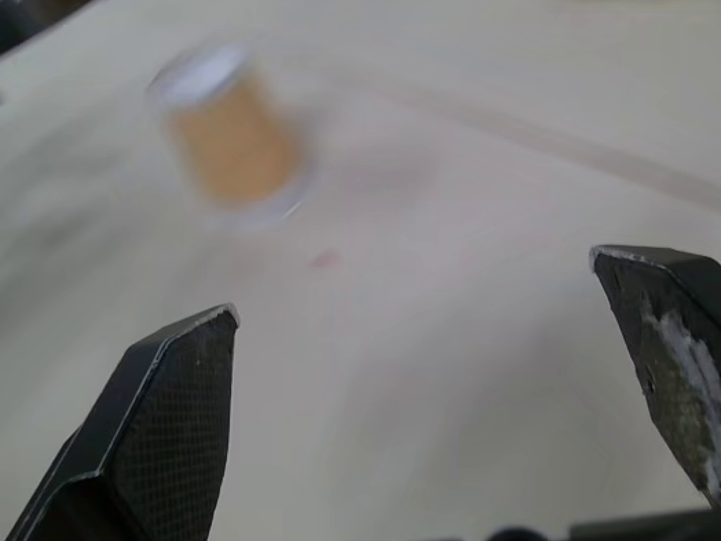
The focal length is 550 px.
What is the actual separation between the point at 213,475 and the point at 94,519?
0.024 m

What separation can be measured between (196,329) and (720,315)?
0.073m

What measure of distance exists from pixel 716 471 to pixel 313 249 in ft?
0.815

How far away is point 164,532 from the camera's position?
68 mm

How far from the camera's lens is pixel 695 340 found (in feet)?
0.227

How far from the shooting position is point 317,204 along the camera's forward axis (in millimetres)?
326

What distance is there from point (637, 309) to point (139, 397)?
0.074m

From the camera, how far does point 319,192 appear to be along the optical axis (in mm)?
332

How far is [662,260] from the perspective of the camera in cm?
7.7

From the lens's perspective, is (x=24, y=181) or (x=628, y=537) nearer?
(x=628, y=537)

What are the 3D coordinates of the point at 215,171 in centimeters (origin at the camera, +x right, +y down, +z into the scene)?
(-8.3, -5.7, 31.2)

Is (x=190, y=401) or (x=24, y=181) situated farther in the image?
(x=24, y=181)

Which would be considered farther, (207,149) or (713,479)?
(207,149)

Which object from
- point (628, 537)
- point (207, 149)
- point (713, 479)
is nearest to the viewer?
point (628, 537)

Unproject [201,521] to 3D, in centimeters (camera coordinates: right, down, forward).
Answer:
(-2.3, 3.6, 7.7)

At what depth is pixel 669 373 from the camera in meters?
0.076

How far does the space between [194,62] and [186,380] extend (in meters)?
0.246

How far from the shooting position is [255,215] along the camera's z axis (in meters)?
0.328

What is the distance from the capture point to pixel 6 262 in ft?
1.111

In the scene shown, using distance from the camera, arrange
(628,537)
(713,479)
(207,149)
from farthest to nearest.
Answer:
(207,149) → (713,479) → (628,537)

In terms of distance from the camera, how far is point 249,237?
316mm

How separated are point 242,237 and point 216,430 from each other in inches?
9.37

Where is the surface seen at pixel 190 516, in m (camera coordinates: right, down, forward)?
(-0.023, 0.034, 0.074)
